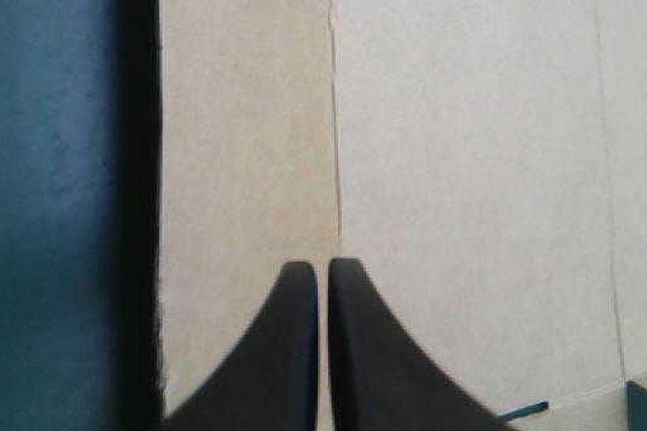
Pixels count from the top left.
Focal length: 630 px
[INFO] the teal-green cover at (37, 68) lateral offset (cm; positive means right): -10.0
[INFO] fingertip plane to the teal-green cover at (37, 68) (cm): 12.1
